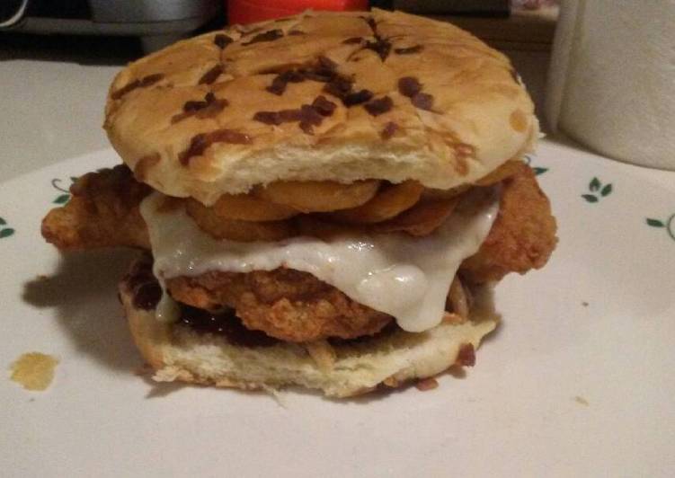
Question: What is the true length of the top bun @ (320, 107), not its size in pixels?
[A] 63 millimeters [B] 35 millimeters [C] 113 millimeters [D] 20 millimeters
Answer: C

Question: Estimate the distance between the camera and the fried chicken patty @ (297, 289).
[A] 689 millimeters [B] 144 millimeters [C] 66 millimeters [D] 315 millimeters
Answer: D

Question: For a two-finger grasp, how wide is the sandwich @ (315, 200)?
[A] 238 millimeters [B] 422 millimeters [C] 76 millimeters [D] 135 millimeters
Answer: D

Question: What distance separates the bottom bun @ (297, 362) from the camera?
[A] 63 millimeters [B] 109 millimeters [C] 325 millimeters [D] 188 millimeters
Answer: C

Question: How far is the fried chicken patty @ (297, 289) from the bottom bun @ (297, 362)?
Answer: 23 millimeters

